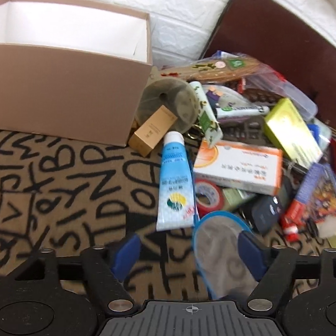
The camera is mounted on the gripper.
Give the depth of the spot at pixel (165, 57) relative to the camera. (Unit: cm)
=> 48cm
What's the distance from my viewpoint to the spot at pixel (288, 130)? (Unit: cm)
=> 32cm
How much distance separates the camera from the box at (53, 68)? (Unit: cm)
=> 20cm
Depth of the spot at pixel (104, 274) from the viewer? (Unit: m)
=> 0.08m
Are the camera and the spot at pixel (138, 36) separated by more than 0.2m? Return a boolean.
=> True
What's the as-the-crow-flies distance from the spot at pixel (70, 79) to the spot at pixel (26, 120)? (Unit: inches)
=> 3in
